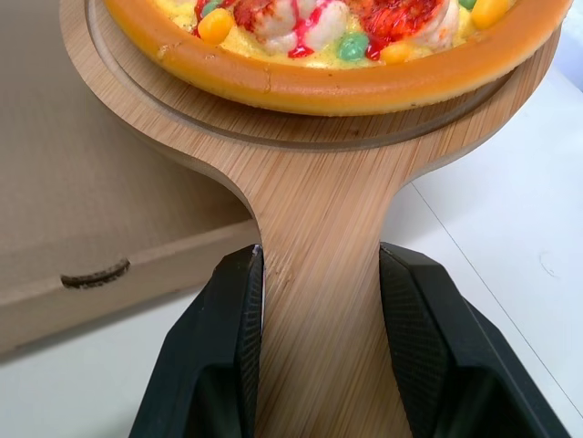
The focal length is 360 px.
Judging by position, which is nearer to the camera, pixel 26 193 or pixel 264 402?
pixel 264 402

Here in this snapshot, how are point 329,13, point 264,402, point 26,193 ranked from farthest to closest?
point 26,193
point 329,13
point 264,402

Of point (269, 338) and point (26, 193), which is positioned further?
point (26, 193)

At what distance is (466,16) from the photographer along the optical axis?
114mm

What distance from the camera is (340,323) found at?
0.086 meters

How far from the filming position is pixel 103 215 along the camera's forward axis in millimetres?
176

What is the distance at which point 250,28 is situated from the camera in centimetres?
10.4

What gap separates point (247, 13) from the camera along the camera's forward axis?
10.3cm

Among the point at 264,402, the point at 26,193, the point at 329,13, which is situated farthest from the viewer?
the point at 26,193

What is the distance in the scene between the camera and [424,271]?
74 millimetres

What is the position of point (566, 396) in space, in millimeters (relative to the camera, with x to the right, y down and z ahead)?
(157, 101, 201)

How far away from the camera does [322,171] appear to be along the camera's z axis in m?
0.105

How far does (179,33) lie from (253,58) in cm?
2.5

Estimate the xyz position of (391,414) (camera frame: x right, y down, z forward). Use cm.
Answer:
(2.3, 4.4, 8.0)

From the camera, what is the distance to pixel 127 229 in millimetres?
176

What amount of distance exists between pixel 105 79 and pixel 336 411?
123 millimetres

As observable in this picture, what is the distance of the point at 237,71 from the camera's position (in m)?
0.093

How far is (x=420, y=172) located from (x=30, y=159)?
188 mm

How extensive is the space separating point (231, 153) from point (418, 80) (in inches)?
2.20

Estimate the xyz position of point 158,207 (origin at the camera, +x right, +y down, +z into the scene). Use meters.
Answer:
(-0.069, -0.007, 0.186)

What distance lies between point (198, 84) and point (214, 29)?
1.9 cm

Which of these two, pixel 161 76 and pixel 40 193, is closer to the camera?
pixel 161 76
